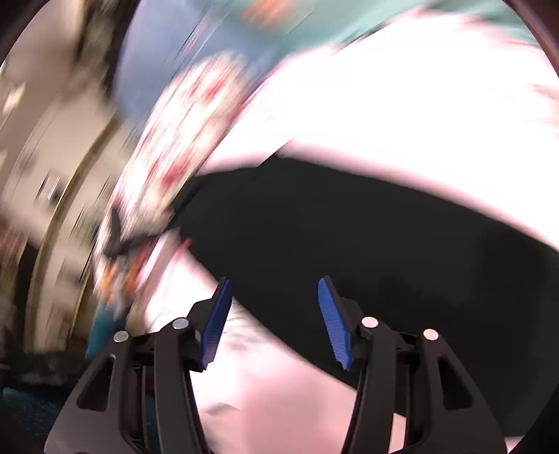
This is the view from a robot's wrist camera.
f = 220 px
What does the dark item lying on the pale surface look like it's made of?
Fabric
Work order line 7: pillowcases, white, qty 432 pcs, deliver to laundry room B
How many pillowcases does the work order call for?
It calls for 432 pcs.
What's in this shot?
A two-fingered black gripper with blue tips is over a pale pinkish surface with a dark garment, possibly pants, laid across it, and the background is blurry.
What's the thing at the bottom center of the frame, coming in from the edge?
A robot gripper
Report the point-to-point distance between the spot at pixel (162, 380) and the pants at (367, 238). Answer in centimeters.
around 19.6 cm
